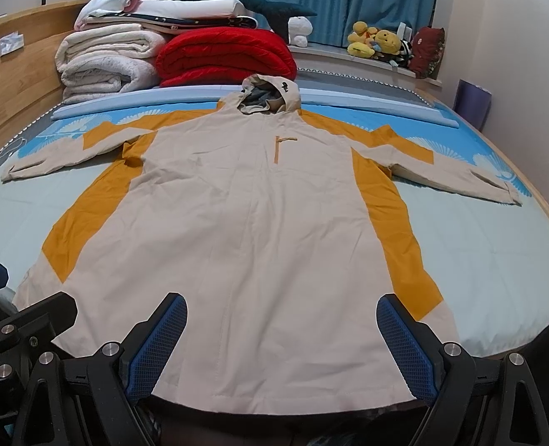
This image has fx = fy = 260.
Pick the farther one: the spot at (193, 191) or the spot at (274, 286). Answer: spot at (193, 191)
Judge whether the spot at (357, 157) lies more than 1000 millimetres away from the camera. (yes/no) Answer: No
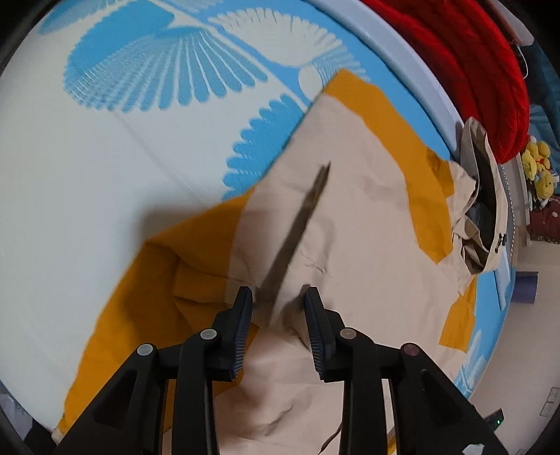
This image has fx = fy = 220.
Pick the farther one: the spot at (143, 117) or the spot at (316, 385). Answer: spot at (316, 385)
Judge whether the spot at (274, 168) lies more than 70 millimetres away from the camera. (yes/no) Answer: Yes
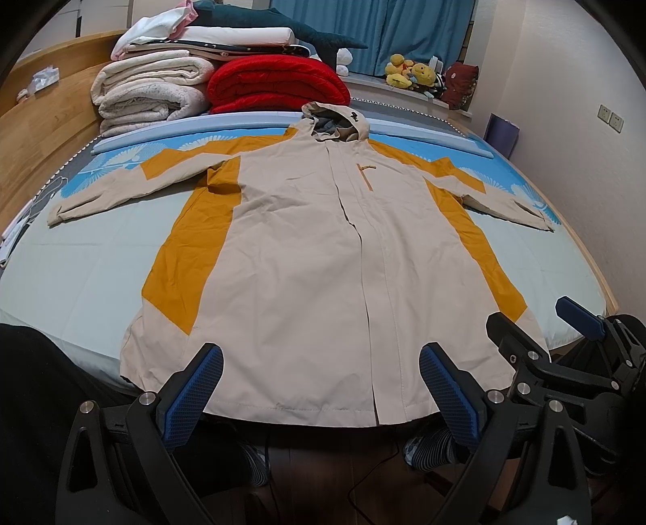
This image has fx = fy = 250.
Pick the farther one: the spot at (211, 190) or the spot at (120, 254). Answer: spot at (211, 190)
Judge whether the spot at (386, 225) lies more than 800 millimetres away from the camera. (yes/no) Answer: No
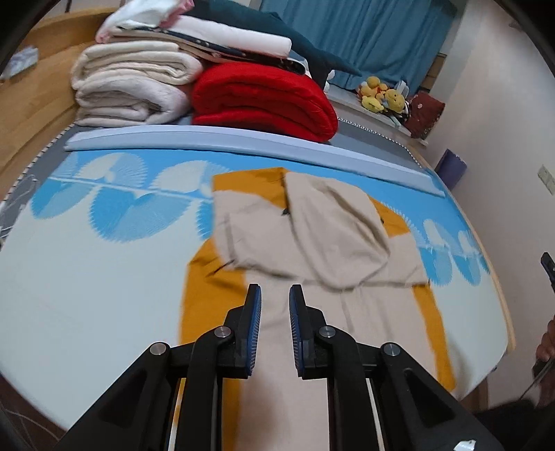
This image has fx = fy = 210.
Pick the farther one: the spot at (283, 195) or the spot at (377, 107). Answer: spot at (377, 107)
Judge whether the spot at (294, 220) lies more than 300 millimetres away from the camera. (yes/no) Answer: Yes
